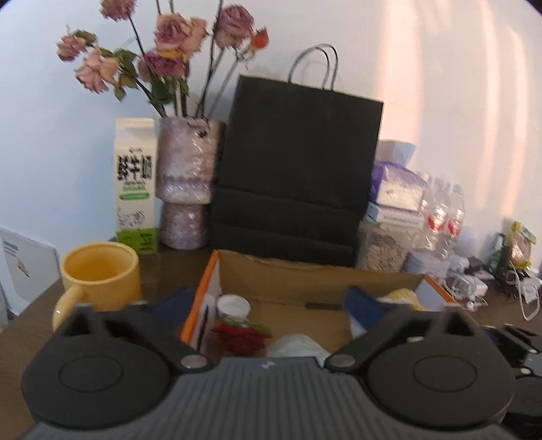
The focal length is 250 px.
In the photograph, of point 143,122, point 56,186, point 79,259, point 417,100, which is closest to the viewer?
point 79,259

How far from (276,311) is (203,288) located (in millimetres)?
133

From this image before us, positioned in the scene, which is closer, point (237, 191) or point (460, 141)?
point (237, 191)

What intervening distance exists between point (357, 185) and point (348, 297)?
12.26 inches

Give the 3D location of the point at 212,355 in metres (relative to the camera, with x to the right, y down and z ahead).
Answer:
(-0.060, 0.139, 0.240)

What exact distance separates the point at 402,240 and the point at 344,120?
0.251m

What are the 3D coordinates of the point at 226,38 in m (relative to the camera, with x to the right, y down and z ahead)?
(-0.061, -0.267, 0.284)

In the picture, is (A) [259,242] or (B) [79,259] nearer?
(B) [79,259]

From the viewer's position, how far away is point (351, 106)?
370mm

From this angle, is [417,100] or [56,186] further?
[56,186]

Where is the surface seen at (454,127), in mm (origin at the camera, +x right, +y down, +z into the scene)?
(465, -248, 475)

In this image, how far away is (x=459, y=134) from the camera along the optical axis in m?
0.479

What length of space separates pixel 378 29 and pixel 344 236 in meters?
0.485

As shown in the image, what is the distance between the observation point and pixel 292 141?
39.7 centimetres

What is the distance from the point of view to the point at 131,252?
0.874 feet

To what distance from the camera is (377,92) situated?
1.516ft

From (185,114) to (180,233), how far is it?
21.4 centimetres

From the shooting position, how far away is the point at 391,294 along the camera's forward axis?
31.2cm

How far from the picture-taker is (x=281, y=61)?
446 mm

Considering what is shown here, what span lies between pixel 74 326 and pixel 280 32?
0.581 metres

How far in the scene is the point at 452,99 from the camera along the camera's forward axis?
451 millimetres

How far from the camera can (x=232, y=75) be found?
45.3cm

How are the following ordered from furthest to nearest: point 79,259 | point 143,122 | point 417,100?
point 417,100 > point 143,122 > point 79,259
